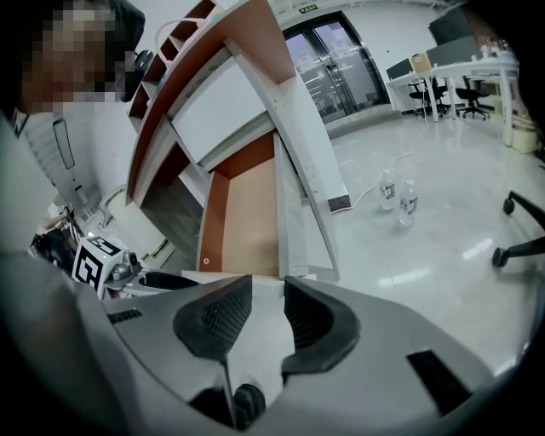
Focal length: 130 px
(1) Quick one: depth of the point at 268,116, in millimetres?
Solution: Approximately 189 mm.
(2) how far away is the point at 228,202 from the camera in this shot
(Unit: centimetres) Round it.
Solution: Close to 31 cm.
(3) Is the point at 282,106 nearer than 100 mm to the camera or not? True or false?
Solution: False.
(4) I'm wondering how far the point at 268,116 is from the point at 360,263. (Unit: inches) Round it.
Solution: Roughly 23 in.
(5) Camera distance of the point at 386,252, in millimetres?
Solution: Around 413 mm.
